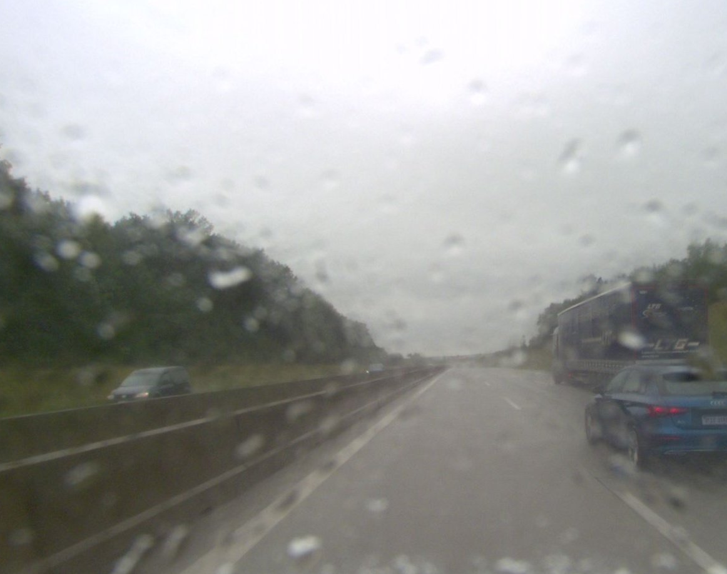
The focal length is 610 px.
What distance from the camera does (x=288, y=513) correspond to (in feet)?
19.7

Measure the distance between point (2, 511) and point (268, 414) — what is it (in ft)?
16.4

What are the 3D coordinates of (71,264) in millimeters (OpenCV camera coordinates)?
(-25679, -1533, 60005)

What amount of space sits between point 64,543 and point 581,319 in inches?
682

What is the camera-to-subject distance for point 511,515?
5446mm

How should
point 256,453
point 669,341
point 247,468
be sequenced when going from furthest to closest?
1. point 669,341
2. point 256,453
3. point 247,468

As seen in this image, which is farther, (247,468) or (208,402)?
(208,402)

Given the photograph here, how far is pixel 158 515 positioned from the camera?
5.32 meters

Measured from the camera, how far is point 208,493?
6.23 meters

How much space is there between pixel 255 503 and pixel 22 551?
2.86m

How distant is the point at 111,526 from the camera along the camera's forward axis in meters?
4.64

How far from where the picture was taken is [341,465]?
8546mm

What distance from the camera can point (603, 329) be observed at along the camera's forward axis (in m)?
18.5

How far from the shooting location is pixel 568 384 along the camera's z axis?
29.8 meters

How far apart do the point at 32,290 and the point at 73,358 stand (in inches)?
312

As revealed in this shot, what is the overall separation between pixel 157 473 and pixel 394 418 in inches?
423

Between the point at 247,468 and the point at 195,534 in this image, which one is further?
the point at 247,468

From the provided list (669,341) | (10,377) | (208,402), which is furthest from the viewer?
(10,377)

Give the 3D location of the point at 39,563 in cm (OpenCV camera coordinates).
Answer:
(-195, 169, 389)

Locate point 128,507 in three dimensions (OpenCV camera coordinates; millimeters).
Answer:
(-1820, 1751, 4990)

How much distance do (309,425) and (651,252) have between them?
13046mm

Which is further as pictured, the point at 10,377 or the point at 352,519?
the point at 10,377

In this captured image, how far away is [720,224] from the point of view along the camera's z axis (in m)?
16.1
